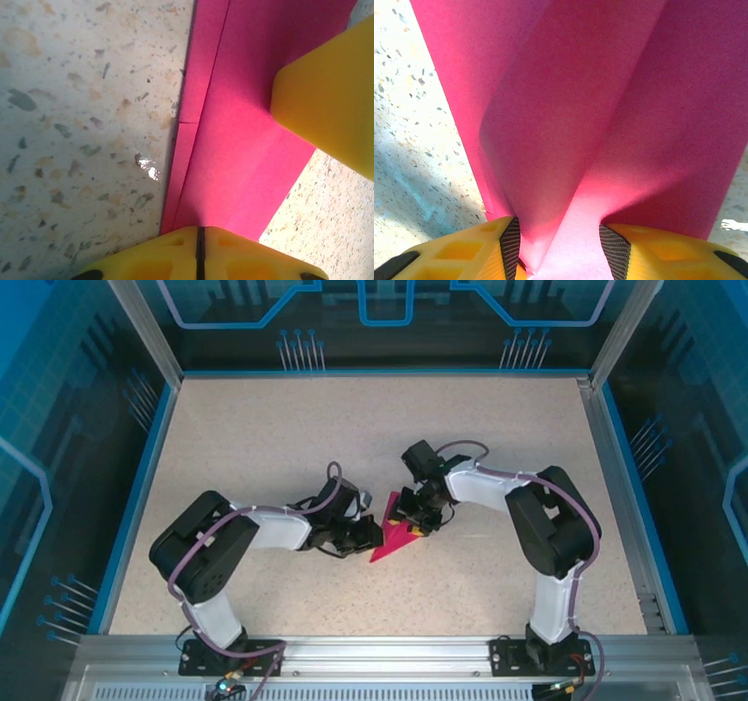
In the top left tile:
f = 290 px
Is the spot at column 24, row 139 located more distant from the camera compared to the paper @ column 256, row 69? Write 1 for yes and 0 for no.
0
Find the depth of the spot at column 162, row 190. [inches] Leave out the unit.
3
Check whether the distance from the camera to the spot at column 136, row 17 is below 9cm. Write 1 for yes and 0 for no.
1
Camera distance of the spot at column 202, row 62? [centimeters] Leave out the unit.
8
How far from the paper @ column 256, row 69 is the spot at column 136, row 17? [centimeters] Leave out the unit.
4
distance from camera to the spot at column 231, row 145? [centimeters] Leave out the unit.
9
